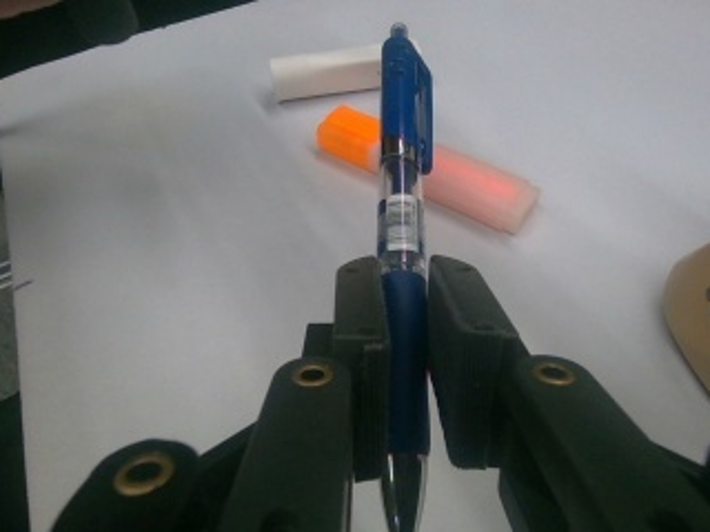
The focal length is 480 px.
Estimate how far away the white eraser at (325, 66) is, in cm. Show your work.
Real size ~ 2.5 cm
Endpoints: (323, 51), (329, 94)
Apparent size = sqrt((329 - 323)**2 + (94 - 51)**2) = 43 px
Distance = focal length * real size / apparent size = 480 * 2.5 / 43 = 27.9 cm
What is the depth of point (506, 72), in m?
0.296
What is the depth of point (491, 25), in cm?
33.3
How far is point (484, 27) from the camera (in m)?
0.332
